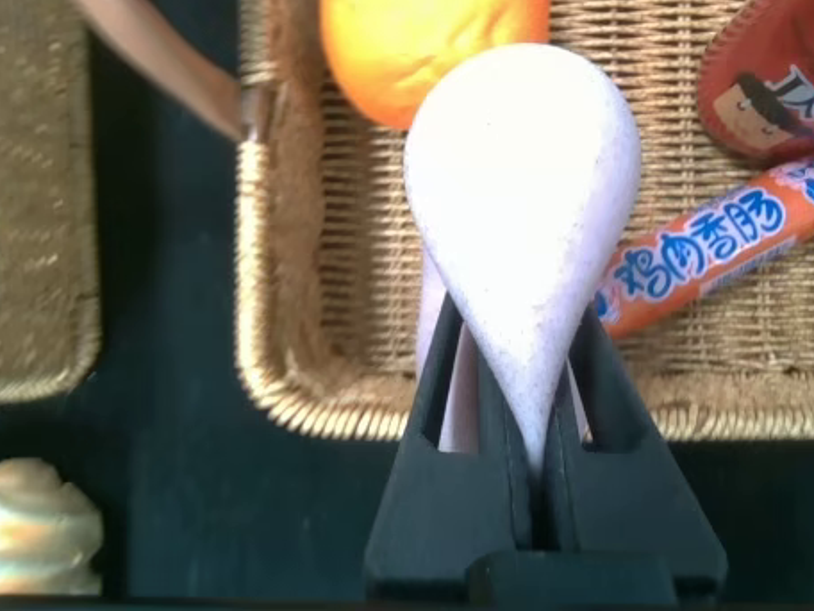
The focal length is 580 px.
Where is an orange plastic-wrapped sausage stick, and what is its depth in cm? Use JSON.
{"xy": [813, 192], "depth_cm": 20.3}
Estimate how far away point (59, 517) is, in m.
0.212
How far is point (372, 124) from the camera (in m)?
0.233
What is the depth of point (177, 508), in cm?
23.4
